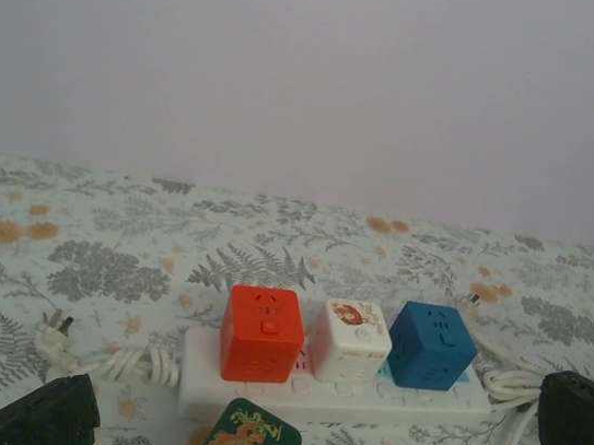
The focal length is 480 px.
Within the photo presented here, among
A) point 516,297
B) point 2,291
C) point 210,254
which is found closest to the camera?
point 2,291

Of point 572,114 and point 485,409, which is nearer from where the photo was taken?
point 485,409

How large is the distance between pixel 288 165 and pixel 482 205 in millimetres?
338

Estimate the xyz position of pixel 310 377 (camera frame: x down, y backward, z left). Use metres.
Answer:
(0.141, -0.429, -0.012)

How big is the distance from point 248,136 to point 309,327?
0.901 feet

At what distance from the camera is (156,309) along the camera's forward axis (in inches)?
19.03

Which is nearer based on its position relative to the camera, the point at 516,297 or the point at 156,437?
the point at 156,437

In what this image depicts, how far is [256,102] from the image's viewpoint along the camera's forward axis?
24.16 inches

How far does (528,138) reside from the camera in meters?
0.703

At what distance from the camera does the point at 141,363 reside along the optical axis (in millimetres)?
406

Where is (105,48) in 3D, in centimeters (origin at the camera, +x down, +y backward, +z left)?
(-20.1, -55.0, 22.1)

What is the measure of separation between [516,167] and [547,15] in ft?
0.752

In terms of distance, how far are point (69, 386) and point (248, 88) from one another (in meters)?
0.551

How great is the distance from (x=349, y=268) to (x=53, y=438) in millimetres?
555

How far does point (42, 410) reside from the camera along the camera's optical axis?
0.257 ft

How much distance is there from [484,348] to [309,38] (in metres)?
0.432

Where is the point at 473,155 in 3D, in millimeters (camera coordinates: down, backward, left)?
(-101, -710, -266)

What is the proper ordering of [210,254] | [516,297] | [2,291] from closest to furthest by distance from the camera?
[2,291]
[210,254]
[516,297]

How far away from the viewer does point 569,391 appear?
8.2 centimetres

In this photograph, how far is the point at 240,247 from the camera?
0.597 m

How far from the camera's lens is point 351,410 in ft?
1.379

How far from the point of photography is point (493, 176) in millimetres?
741

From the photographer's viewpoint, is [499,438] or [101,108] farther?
[101,108]
